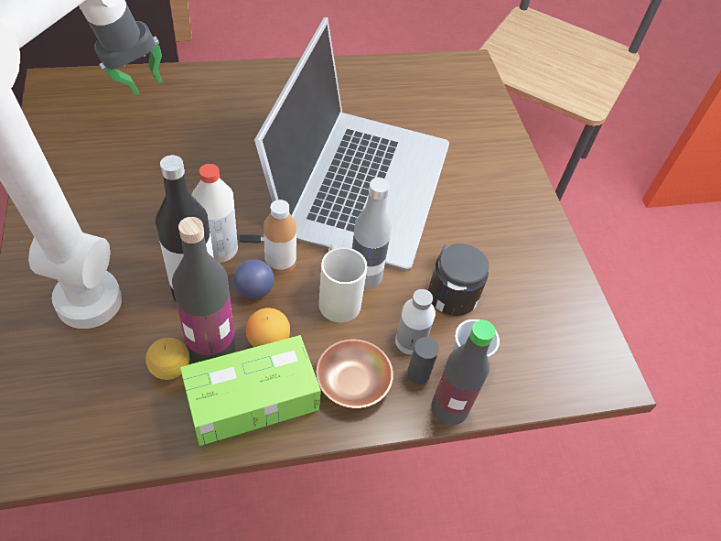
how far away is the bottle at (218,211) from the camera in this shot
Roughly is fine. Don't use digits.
One hundred eleven centimetres.
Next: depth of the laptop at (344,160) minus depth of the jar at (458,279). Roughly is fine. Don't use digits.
Twenty-six centimetres.
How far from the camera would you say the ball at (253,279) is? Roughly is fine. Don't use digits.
One hundred twelve centimetres.
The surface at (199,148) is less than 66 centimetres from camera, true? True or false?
False.
